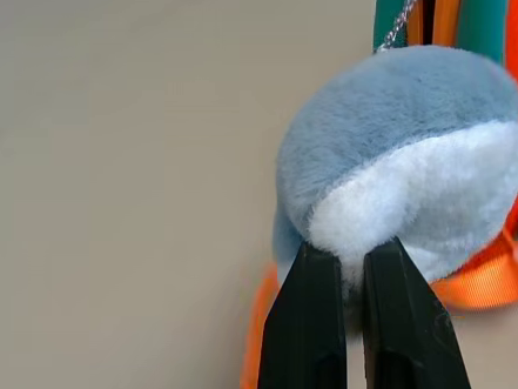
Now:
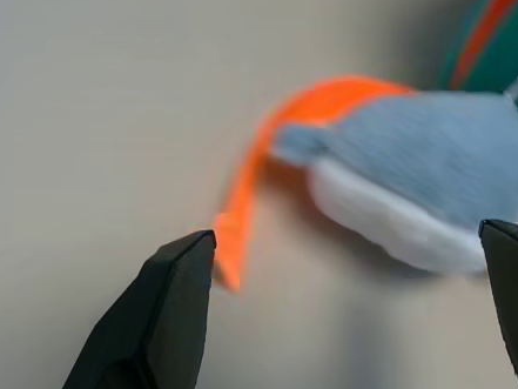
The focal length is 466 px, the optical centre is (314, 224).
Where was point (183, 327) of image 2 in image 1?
on the gripper
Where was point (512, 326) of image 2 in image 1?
on the gripper
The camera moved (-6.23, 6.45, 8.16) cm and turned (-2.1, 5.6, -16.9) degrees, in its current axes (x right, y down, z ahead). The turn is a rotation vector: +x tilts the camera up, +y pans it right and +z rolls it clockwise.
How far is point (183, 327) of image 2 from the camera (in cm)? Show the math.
Same point in image 1: it moves with the camera, so can't triangulate
Estimated depth ~ 9.7 cm
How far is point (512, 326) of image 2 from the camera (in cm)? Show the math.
Same point in image 1: it moves with the camera, so can't triangulate
Estimated depth ~ 10.4 cm
